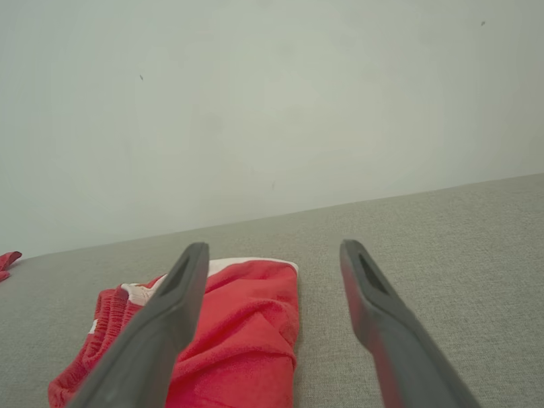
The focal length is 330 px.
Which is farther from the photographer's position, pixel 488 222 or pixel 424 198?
pixel 424 198

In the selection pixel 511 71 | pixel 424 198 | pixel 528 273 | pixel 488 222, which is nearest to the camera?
pixel 528 273

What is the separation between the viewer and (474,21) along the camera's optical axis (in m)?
0.517

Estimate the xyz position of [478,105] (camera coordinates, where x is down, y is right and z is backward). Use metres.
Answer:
(-0.166, 0.347, -0.552)

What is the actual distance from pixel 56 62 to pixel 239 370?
2.297 ft

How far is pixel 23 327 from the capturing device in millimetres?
353

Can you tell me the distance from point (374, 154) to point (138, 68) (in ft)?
1.496

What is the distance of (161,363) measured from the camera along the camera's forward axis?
2.80 inches

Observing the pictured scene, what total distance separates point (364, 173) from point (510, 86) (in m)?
0.269

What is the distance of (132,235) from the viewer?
747mm

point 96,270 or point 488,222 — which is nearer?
point 488,222

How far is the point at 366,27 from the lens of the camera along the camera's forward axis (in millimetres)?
546

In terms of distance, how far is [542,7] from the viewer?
1.625ft

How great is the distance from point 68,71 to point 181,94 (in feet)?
0.729

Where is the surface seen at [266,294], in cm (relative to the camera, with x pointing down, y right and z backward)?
(6.7, -0.4, -23.9)

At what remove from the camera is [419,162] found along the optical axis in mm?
596

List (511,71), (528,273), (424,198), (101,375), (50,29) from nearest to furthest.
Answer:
(101,375) < (528,273) < (424,198) < (511,71) < (50,29)

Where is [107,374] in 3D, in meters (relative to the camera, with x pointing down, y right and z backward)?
(0.034, -0.033, -0.063)

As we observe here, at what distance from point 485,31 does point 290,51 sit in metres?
0.307

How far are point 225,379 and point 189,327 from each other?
120 millimetres

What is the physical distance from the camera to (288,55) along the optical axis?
57.9 centimetres

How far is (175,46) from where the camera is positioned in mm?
604

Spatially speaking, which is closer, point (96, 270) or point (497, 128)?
point (96, 270)
